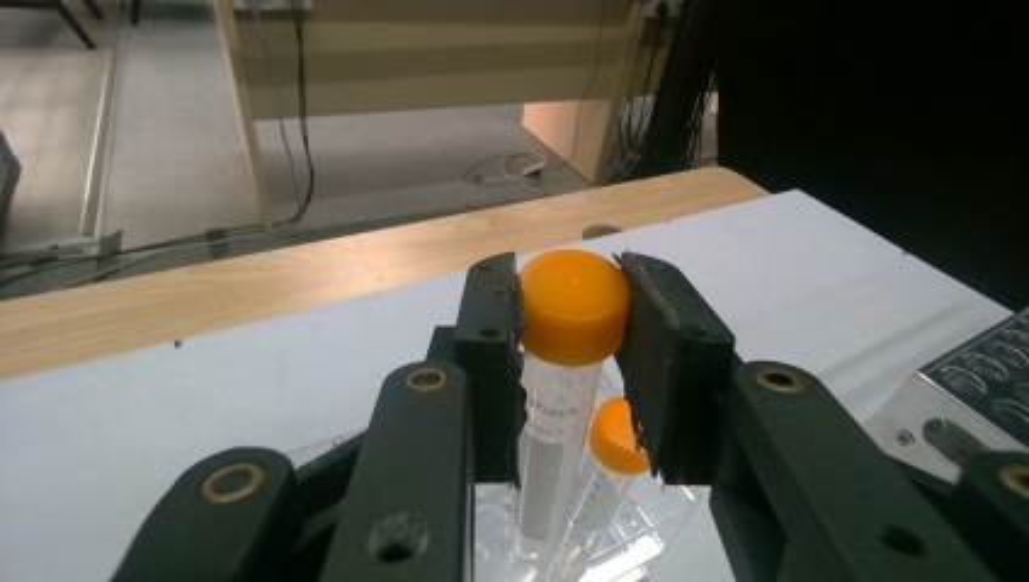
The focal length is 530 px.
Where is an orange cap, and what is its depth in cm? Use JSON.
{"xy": [620, 454], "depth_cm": 14.8}
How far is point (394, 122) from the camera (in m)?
2.25
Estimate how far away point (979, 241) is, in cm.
90.9
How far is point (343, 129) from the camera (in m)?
2.13
